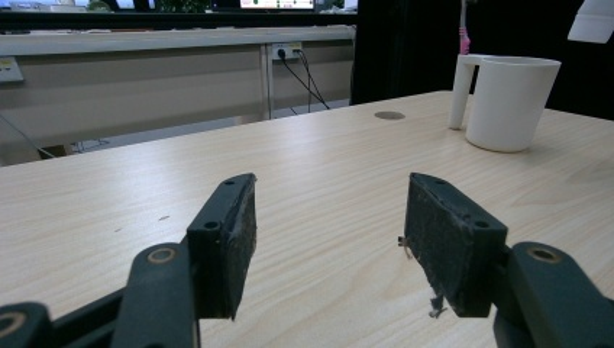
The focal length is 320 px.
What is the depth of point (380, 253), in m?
0.21
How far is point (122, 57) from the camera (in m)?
1.28
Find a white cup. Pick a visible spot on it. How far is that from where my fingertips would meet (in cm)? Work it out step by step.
Where the fingertips would meet: pixel (333, 194), depth ≈ 11.4 cm
White cup: pixel (514, 83), depth ≈ 32.4 cm
Forward = object depth − fingertip depth = 32.4 − 11.4 = 21.0 cm
Right of the fingertips ≈ 20.6 cm
Down from the fingertips ≈ -10.2 cm
Straight-line distance = √(forward² + right² + down²) = √(21.0² + 20.6² + (-10.2)²) = 31.1 cm
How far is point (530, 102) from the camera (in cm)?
32.7
